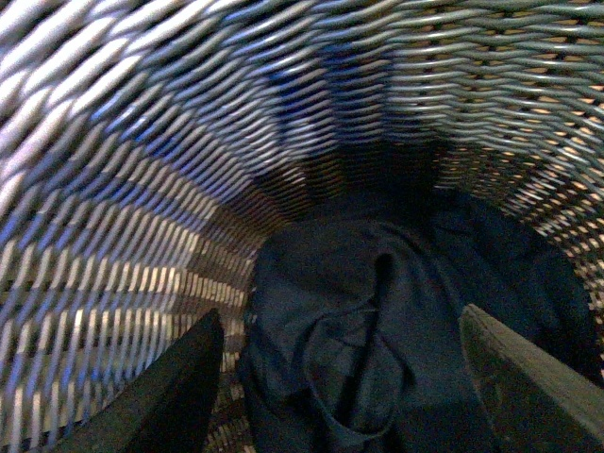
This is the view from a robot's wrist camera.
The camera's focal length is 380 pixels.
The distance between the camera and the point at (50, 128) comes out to 136 mm.
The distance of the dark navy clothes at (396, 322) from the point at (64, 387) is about 186 mm.
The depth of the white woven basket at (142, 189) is 201 mm.
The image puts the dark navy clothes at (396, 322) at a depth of 238 mm.
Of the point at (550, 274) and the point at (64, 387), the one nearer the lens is the point at (64, 387).
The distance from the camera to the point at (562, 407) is 67 mm.
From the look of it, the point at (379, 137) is 261 mm from the camera.
